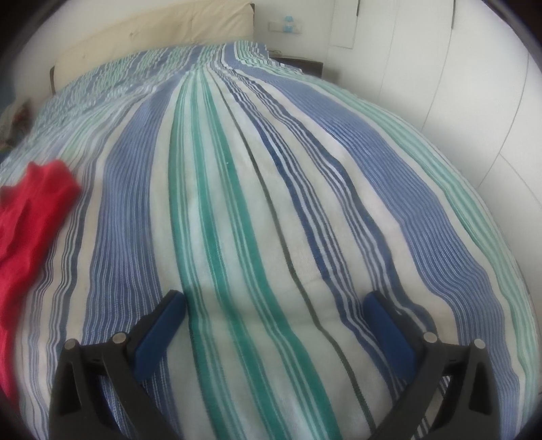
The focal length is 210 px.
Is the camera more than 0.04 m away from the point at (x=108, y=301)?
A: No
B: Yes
B

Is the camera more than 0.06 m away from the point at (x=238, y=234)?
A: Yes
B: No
A

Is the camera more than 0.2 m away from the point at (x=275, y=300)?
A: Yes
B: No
B

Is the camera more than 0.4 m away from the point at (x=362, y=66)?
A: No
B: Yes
B

